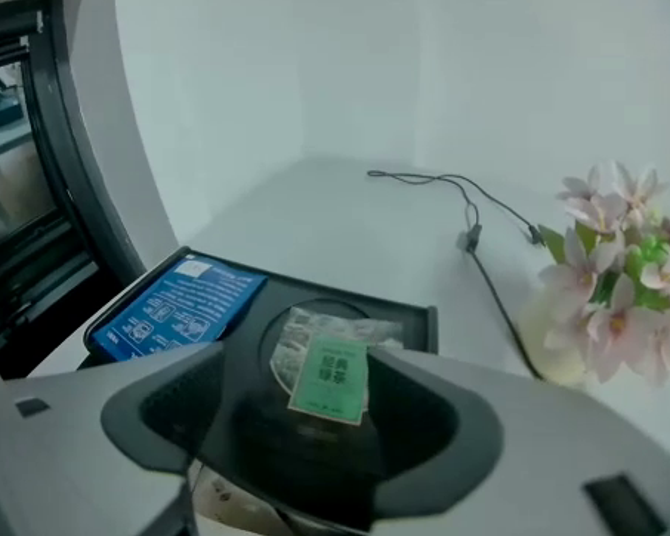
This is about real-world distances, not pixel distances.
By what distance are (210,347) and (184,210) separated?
34.7 cm

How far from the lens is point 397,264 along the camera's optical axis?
1.003 feet

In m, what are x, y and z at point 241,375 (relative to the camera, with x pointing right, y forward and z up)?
(-0.054, 0.124, -0.067)

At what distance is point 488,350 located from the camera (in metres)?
0.211

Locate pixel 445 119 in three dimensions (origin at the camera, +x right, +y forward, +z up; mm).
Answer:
(342, 552, 420)

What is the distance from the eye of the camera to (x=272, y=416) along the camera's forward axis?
0.108m

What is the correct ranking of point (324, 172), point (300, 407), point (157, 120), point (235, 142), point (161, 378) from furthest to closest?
point (324, 172) > point (235, 142) > point (157, 120) > point (300, 407) > point (161, 378)

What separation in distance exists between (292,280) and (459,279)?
0.225 metres

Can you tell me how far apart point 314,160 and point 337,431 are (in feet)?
2.413

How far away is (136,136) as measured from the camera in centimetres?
21.5

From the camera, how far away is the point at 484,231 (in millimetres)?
373

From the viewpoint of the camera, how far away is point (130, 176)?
0.279 m

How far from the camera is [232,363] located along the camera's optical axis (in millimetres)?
128

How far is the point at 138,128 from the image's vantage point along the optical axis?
20.4cm

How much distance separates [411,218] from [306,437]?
0.380 metres

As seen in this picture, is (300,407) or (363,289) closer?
(300,407)

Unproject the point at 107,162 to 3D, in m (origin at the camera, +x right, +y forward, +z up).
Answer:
(-0.466, 0.284, 0.210)

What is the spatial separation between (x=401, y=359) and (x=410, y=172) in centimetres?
62.9

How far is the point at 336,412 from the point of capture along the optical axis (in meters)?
0.108

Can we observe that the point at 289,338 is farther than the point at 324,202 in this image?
No

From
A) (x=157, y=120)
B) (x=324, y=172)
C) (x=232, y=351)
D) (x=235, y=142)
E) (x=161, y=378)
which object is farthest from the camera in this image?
(x=324, y=172)

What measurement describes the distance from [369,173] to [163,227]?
507 mm
